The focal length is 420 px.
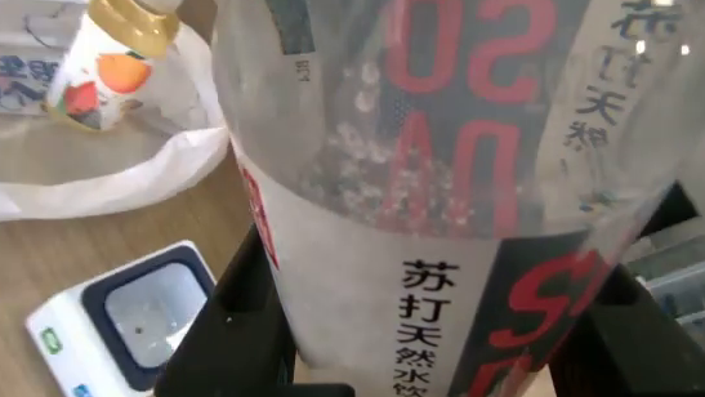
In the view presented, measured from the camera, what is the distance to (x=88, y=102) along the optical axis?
382mm

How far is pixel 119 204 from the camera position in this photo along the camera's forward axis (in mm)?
337

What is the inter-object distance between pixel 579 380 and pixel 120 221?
415 mm

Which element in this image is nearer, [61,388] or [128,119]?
[61,388]

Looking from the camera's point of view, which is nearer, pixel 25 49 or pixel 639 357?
pixel 639 357

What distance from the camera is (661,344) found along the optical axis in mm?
69

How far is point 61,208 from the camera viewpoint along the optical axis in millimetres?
307

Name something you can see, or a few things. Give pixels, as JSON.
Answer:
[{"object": "water bottle", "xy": [477, 166]}]

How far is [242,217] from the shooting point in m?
0.507

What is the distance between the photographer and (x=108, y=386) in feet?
0.929

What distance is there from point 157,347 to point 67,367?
0.190 feet

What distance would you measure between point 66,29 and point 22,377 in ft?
1.054

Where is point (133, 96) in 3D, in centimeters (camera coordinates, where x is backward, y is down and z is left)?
(-39.1, -9.4, 20.0)

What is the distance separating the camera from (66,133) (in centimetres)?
40.3

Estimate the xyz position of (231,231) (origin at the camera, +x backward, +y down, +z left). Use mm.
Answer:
(-486, 38, 138)

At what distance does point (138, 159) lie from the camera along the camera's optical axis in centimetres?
43.3
